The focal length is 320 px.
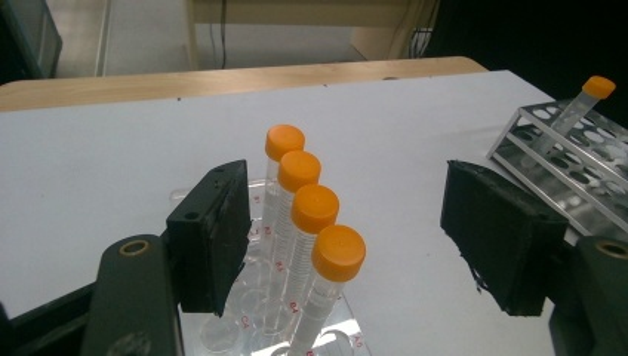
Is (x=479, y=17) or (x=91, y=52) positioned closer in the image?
(x=479, y=17)

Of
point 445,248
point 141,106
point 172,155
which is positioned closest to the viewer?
point 445,248

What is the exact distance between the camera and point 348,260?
122 mm

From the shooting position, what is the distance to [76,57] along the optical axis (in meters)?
1.696

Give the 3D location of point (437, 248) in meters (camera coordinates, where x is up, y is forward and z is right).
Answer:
(-0.063, 0.285, 0.111)

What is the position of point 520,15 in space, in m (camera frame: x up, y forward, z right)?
(0.550, 1.082, 0.709)

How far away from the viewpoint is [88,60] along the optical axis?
1.692 m

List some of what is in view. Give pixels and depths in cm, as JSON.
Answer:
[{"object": "metal rack", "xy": [569, 159], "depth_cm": 32.8}, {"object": "lone tube", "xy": [575, 111], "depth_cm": 30.6}]

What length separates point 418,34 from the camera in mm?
1806

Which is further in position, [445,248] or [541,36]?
[541,36]

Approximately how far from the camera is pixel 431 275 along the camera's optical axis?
0.264 metres

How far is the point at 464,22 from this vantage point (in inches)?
51.72

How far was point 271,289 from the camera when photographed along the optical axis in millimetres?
163

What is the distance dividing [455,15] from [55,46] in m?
1.828

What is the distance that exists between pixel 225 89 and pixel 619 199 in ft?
1.515

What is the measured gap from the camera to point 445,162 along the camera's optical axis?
14.82 inches

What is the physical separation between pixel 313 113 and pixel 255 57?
5.649ft

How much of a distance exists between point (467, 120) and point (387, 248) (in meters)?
0.274
